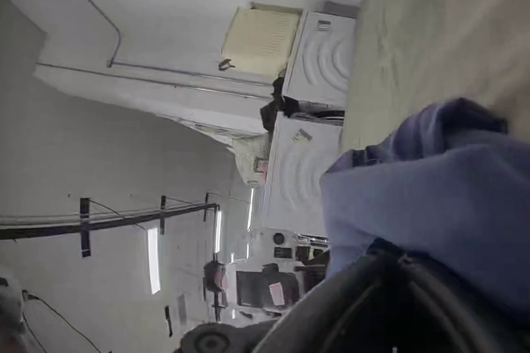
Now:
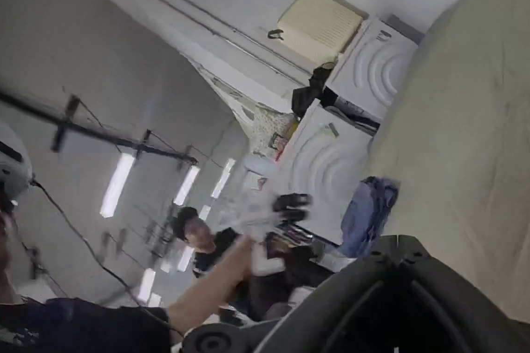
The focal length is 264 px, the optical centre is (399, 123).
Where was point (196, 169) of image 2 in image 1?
[221, 213]
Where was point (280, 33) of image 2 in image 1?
[229, 62]
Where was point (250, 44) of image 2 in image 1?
[211, 81]
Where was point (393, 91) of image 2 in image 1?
[347, 75]
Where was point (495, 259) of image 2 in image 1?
hidden
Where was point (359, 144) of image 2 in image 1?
[332, 139]
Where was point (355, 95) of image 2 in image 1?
[314, 93]
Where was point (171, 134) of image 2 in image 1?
[185, 190]
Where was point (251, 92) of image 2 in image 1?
[232, 124]
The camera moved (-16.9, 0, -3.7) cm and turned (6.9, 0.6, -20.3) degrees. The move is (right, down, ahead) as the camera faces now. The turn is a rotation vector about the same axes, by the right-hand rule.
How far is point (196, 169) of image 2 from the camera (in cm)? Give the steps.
Same point in image 1: (221, 213)
Lens distortion: too large to triangulate
Estimated depth ~ 505.0 cm
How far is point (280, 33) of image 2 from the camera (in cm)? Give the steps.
Same point in image 1: (229, 62)
Lens distortion: too large to triangulate
Estimated depth ~ 155.4 cm
